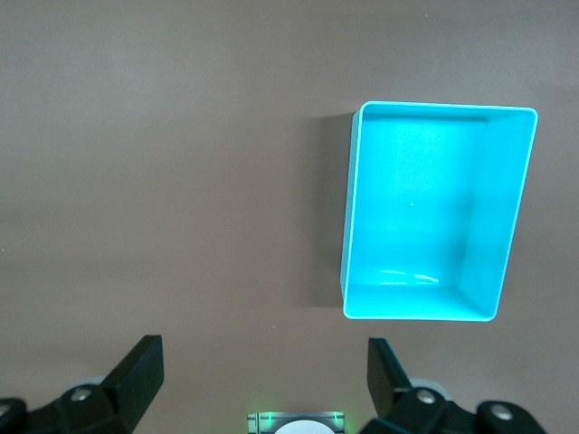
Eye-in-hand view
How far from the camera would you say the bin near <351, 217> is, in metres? About 0.508m from the camera.
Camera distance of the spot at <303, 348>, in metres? It's about 0.665m away.
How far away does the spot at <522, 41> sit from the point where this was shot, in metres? Approximately 0.534m.
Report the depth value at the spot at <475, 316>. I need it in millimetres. Estimated at 544mm.
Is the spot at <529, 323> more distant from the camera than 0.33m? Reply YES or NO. YES
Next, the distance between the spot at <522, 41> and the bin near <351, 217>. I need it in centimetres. They're about 38.3cm apart.
